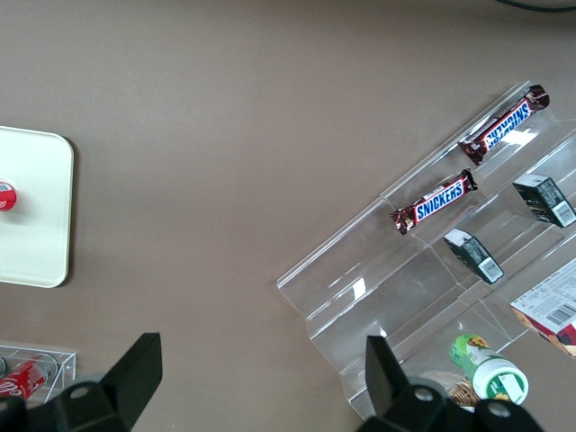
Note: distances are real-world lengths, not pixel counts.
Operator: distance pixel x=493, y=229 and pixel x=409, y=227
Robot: 17.4 centimetres
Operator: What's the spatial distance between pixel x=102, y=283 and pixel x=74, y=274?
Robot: 4.9 centimetres
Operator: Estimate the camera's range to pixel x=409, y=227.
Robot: 52.9 centimetres
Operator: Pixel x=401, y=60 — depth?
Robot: 56.5 centimetres
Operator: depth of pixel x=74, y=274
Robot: 61.4 centimetres
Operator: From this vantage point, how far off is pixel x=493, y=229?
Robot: 59.5 centimetres
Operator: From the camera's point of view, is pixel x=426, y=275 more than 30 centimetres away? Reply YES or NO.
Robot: YES
